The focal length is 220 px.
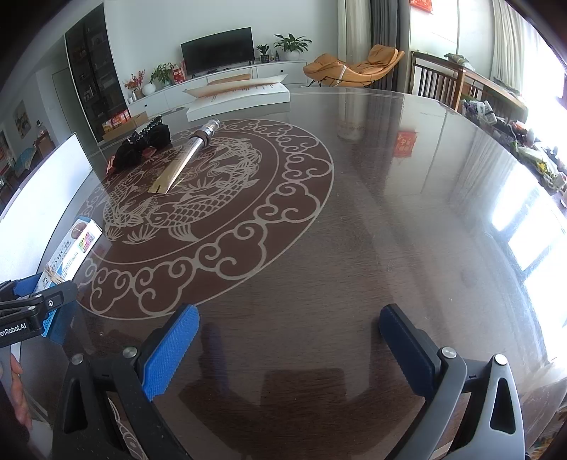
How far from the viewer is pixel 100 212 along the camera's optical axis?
0.661 feet

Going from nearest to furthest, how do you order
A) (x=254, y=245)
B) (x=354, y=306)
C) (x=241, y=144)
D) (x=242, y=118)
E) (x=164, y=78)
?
(x=354, y=306)
(x=254, y=245)
(x=241, y=144)
(x=242, y=118)
(x=164, y=78)

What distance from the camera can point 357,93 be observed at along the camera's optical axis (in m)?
0.398

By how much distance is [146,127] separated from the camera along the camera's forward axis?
25.4 centimetres

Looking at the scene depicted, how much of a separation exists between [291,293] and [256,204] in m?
0.084

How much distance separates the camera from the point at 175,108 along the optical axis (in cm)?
215.9

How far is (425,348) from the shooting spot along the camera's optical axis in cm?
6.5

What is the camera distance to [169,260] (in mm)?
148

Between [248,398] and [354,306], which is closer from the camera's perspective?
[248,398]

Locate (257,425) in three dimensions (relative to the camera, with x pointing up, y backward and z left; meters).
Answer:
(-0.092, -0.081, 0.015)

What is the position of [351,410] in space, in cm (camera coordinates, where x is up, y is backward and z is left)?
(-8.5, -8.2, -3.2)

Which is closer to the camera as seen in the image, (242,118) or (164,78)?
(242,118)

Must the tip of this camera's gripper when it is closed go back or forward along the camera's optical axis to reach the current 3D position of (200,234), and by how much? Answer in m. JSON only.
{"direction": "forward", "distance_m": 0.032}

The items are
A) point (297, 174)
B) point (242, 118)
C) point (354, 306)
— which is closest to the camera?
point (354, 306)

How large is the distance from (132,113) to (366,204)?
10.983ft

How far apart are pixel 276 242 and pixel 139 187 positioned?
0.201m

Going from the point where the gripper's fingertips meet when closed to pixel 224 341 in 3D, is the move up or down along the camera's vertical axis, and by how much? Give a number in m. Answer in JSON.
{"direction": "down", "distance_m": 0.019}

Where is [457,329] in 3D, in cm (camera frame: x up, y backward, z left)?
(-5.5, -9.8, -10.8)

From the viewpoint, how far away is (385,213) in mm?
161

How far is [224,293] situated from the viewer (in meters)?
0.129

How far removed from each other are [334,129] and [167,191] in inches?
8.83

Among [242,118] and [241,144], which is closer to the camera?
[241,144]

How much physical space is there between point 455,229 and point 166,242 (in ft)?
0.800

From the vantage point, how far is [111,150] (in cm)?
35.5

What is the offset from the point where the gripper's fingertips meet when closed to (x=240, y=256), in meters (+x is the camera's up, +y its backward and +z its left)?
(0.028, -0.017, 0.032)

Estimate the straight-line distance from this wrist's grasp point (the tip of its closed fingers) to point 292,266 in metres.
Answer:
0.023

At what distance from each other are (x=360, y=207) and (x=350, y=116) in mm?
219
